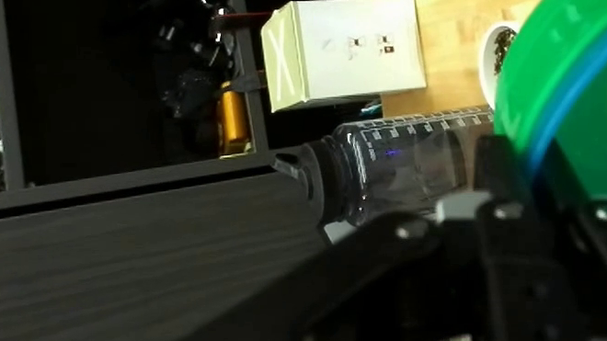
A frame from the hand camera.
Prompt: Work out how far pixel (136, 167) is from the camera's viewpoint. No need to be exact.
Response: It's 129 cm away.

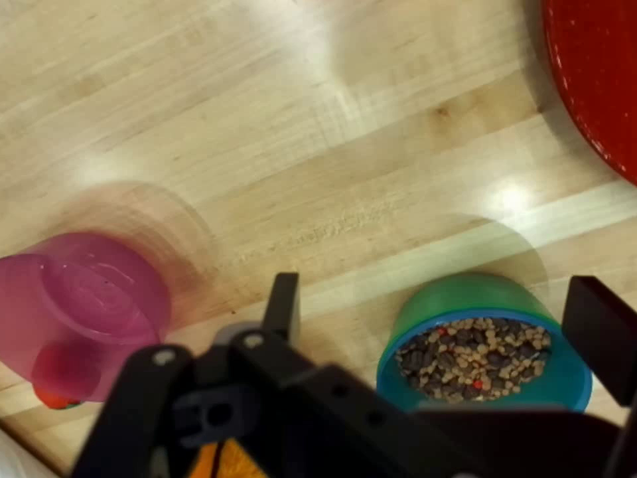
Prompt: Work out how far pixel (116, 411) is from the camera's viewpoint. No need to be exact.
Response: It's 9 cm away.

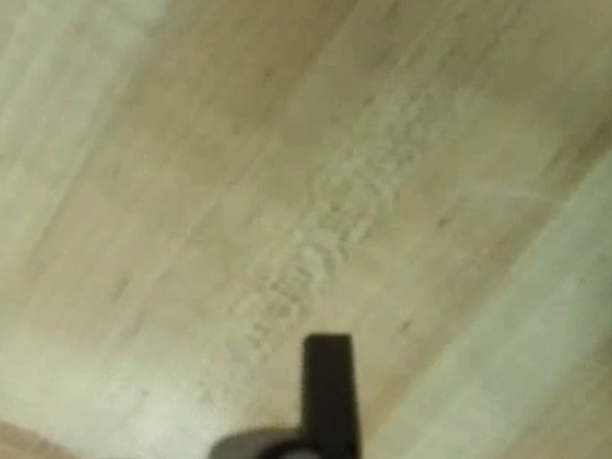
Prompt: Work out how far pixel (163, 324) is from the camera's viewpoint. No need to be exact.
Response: It's 22 cm away.

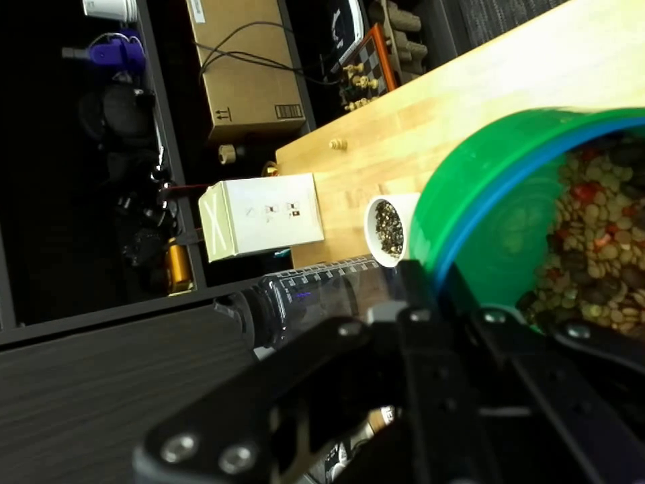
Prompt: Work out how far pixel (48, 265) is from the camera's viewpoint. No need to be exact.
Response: It's 115 cm away.

